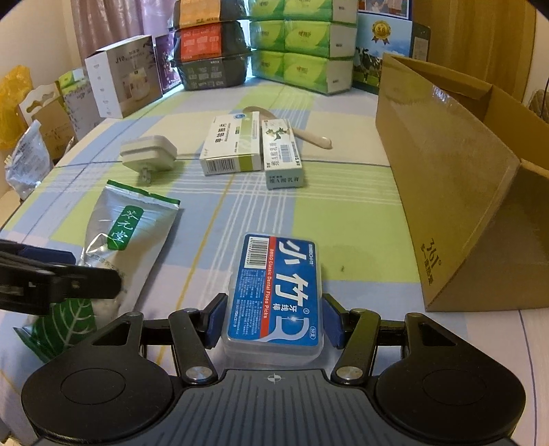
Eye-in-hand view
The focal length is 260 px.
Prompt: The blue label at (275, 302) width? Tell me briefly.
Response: Roughly 1.7 inches.

